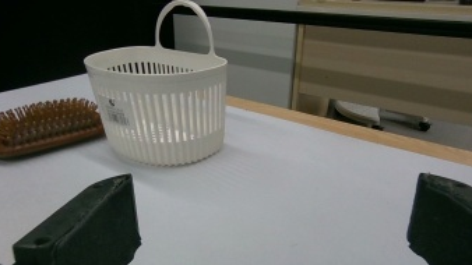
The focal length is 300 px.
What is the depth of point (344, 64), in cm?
136.8
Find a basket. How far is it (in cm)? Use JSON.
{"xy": [157, 116], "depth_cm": 29.6}
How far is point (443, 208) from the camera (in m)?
0.078
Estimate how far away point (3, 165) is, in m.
0.322
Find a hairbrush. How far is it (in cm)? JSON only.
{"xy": [41, 126], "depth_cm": 35.8}
